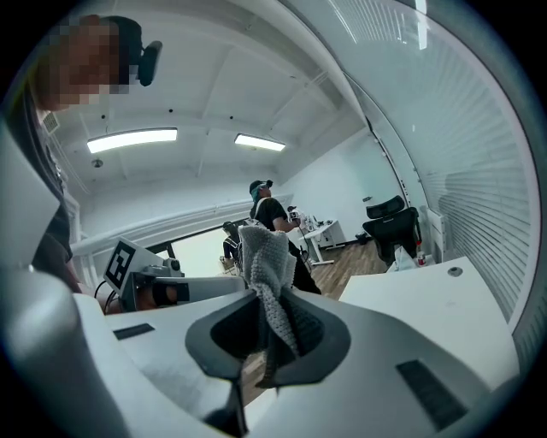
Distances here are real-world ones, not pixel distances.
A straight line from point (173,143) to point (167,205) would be 1.2 m long.
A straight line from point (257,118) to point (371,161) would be 2.6 m long.
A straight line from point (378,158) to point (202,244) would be 4.3 m long.
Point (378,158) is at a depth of 2.2 m.
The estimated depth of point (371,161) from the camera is 2.3 m.
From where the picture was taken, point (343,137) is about 2.6 m away.
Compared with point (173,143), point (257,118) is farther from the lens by 0.4 m.
